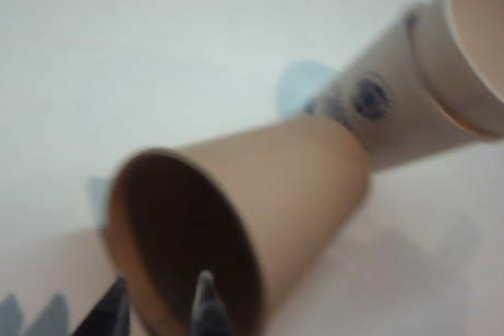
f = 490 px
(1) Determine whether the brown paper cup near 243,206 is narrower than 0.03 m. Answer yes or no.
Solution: No
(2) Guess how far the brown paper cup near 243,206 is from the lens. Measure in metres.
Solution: Roughly 0.151 m
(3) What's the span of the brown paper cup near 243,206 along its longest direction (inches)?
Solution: Roughly 3.6 in
